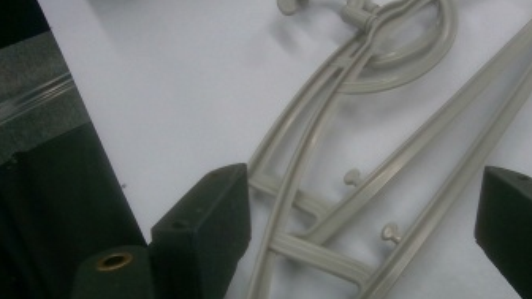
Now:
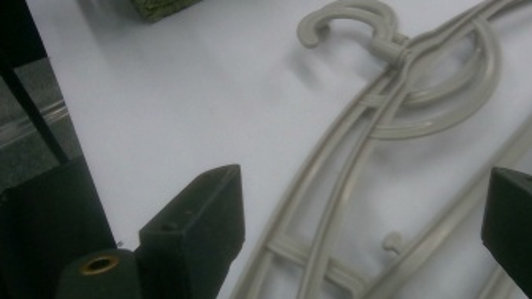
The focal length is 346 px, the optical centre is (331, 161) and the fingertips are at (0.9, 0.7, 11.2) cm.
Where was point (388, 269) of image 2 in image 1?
[347, 199]
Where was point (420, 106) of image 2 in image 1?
[385, 66]
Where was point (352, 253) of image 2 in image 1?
[318, 186]
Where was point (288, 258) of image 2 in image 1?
[265, 191]
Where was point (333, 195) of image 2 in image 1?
[303, 140]
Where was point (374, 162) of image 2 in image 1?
[340, 112]
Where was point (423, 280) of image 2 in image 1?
[376, 207]
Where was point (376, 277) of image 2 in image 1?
[336, 205]
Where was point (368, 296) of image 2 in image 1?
[329, 219]
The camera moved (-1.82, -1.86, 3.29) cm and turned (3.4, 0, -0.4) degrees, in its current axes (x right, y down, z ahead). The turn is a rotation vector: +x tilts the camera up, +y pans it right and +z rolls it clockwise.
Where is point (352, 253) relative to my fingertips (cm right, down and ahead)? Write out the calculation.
In image 1: (318, 186)
Lens distortion: small
With the camera's turn undone = (318, 186) rotated by (-3.4, 0, 0.4) degrees = (318, 207)
Disparity in y = 207 − 253 = -46 px
Pixels from centre = 207 − 161 = 46 px
Depth = (focal length × move down − pixels from centre × move ahead) / disparity = (346 × (-1.86) − 46 × 3.29) / (-46) = (-643.56 − 151.34) / (-46) = -794.9 / (-46) = 17.3 cm
Right of the camera = (x − centre x) × depth / focal length = (352 − 331) × 17.3 / 346 = 1.1 cm
Down from the camera = (y − centre y) × depth / focal length = (253 − 161) × 17.3 / 346 = 4.6 cm
Offset = (right, down, depth) − fingertips = (1.1, 4.6, 17.3) − (0.9, 0.7, 11.2) = (0.2, 3.9, 6.1) cm
Is that point where the fingertips would close? no
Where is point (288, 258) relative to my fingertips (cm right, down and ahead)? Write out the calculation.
In image 1: (265, 191)
Lens distortion: small
With the camera's turn undone = (265, 191) rotated by (-3.4, 0, 0.4) degrees = (264, 211)
Disparity in y = 211 − 258 = -47 px
Pixels from centre = 211 − 161 = 50 px
Depth = (focal length × move down − pixels from centre × move ahead) / disparity = (346 × (-1.86) − 50 × 3.29) / (-47) = (-643.56 − 164.5) / (-47) = -808.06 / (-47) = 17.2 cm
Right of the camera = (x − centre x) × depth / focal length = (288 − 331) × 17.2 / 346 = -2.1 cm
Down from the camera = (y − centre y) × depth / focal length = (258 − 161) × 17.2 / 346 = 4.8 cm
Offset = (right, down, depth) − fingertips = (-2.1, 4.8, 17.2) − (0.9, 0.7, 11.2) = (-3.0, 4.1, 6.0) cm
Is that point where the fingertips would close? no
